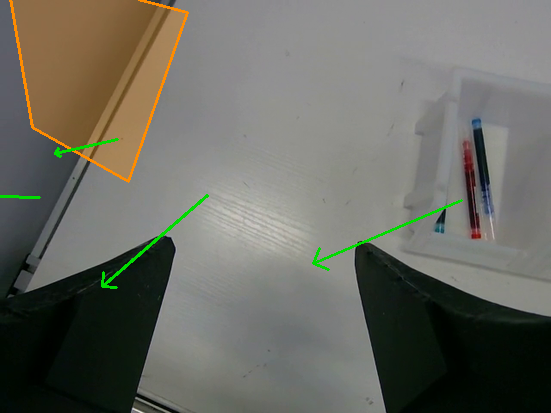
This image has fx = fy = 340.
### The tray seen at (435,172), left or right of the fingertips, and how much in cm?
15.5 right

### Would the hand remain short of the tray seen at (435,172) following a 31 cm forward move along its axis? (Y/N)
N

